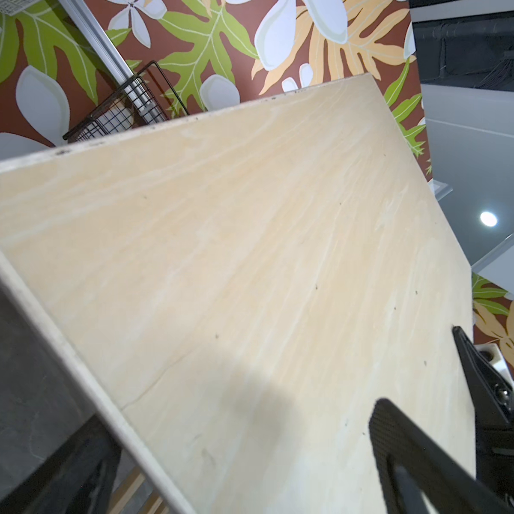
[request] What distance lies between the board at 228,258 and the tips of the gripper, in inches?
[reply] 2.1 inches.
